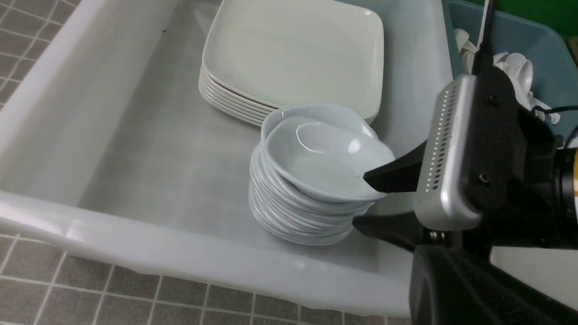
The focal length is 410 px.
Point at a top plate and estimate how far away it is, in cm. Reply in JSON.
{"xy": [294, 51], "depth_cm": 56.8}
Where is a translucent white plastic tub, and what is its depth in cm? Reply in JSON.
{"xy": [125, 156], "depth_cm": 48.1}
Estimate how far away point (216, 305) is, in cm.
41.0
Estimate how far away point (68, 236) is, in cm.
28.1
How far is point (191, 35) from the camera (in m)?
0.62
